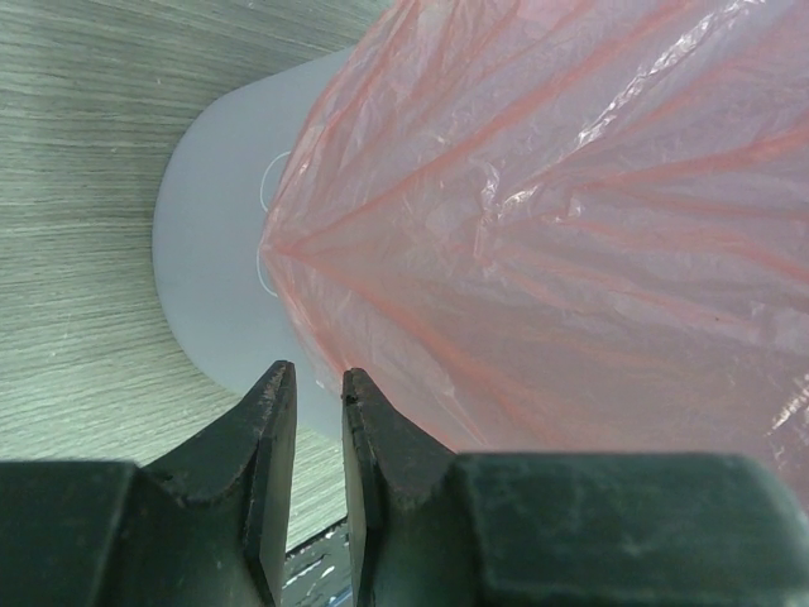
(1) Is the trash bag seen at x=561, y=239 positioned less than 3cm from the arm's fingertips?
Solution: no
